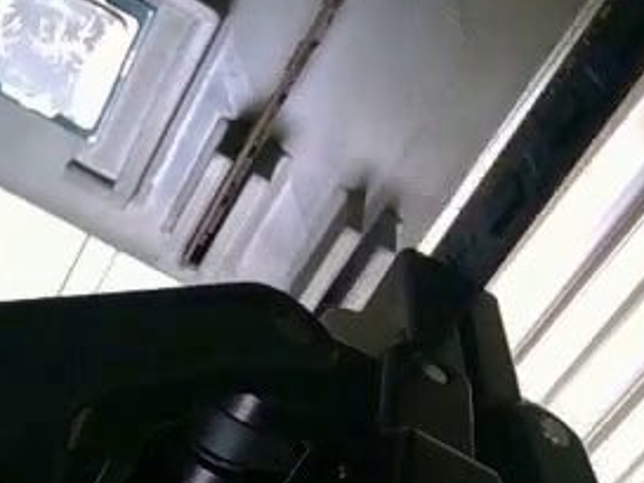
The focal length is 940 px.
> Give me the depth of the ram near (640,17). Measure in mm.
140mm.
> Give me the depth of the spot at (623,45). Measure in mm.
141mm.
> Give me the depth of the spot at (189,399). Measure in mm.
99mm.
